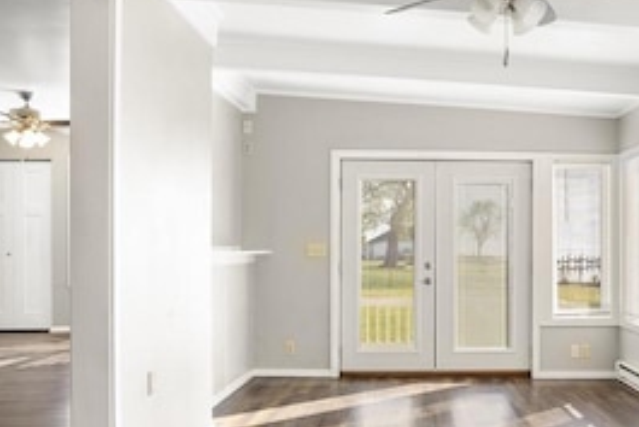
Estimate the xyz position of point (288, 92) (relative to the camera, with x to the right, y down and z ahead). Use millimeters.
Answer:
(-237, -1090, 7076)

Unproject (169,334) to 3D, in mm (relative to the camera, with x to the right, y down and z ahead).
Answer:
(-769, 657, 4243)

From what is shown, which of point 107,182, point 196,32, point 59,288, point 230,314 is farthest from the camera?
point 59,288

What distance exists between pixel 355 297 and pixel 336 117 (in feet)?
5.54

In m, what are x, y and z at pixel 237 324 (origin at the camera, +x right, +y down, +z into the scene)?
(-0.65, 0.95, 6.54)

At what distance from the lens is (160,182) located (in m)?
4.14

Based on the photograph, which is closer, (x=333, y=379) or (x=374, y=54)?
(x=374, y=54)

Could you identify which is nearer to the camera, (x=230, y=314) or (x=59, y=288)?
(x=230, y=314)

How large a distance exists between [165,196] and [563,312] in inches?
160

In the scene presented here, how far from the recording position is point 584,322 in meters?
6.56

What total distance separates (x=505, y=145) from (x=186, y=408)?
383 centimetres

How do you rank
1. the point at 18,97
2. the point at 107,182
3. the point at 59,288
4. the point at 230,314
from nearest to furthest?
the point at 107,182
the point at 230,314
the point at 18,97
the point at 59,288

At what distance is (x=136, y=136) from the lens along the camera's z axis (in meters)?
3.81

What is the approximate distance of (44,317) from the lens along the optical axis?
381 inches

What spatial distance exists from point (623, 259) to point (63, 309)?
6.58m

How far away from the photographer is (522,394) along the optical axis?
5.90 meters

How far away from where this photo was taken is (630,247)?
6.39 m

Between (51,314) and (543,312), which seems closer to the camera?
(543,312)

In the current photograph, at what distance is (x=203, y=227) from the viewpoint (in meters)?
4.92

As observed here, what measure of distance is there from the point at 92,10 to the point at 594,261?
4926 millimetres

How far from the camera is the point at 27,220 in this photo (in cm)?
975

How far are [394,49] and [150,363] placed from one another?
2762 millimetres

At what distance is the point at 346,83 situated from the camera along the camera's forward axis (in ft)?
21.2
